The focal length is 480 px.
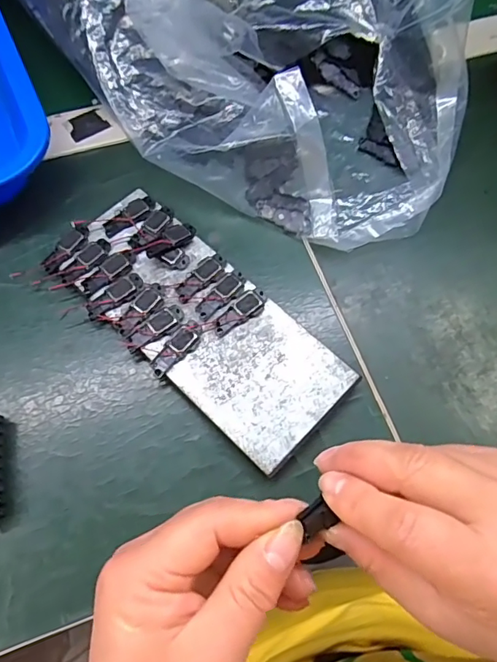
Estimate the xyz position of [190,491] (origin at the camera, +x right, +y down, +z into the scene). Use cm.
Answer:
(-3.2, 8.9, 26.9)

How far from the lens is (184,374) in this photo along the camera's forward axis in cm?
28.4

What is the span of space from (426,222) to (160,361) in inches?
8.12

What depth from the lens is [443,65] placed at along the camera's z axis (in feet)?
1.103

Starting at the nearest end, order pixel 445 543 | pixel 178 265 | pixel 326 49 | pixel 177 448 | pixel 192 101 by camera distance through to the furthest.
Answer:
pixel 445 543, pixel 177 448, pixel 178 265, pixel 192 101, pixel 326 49

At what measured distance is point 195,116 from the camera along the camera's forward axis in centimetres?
34.4

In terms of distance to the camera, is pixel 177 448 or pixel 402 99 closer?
pixel 177 448

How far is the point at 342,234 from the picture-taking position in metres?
0.339

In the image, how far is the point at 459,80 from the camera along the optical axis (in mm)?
338

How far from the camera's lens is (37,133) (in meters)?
0.305

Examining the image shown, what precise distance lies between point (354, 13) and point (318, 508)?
1.130 feet

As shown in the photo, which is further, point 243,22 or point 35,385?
point 243,22

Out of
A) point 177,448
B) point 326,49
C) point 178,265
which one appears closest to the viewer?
point 177,448

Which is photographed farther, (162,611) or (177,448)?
(177,448)

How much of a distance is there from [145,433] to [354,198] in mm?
215

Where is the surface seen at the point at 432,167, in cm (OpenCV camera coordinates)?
(13.2, -11.8, 34.8)

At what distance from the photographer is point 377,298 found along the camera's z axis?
32.1 cm

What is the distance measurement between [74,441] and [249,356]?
111mm

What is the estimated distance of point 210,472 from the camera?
0.275m

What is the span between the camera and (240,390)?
28.2 cm

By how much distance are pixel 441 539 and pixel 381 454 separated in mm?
38

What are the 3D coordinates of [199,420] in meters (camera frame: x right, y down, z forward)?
(-0.029, 0.053, 0.286)
